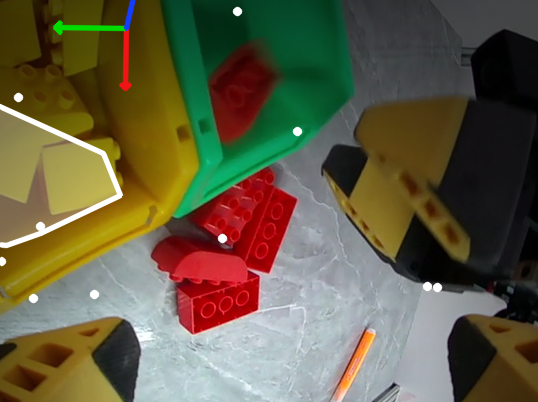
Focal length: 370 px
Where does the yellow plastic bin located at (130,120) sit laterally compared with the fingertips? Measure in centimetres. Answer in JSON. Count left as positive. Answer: {"left_cm": 8}
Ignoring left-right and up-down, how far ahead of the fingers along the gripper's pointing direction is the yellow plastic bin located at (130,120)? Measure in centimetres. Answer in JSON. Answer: {"value_cm": 10}
